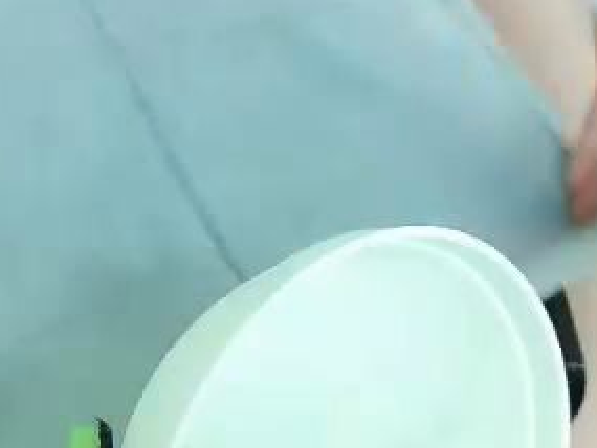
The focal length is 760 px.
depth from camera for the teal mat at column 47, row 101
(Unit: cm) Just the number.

35.7

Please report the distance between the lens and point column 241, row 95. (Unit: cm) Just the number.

38.3

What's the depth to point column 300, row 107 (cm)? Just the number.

38.7

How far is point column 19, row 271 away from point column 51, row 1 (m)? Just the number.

0.142

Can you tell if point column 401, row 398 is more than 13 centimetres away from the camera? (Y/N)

Y

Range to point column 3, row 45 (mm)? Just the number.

355

